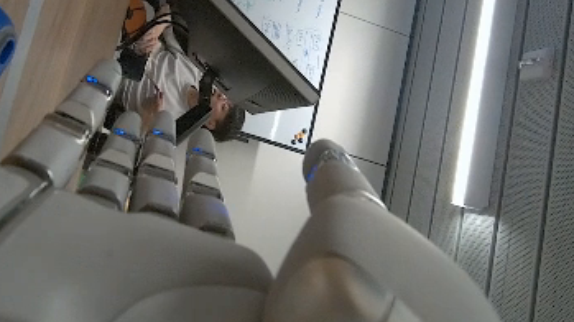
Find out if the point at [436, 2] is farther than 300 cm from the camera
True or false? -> false
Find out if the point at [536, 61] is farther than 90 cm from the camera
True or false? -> true
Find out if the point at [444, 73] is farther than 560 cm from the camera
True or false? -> false
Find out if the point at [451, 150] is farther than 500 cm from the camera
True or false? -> false
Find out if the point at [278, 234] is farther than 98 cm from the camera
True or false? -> true
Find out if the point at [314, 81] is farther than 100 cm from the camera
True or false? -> true
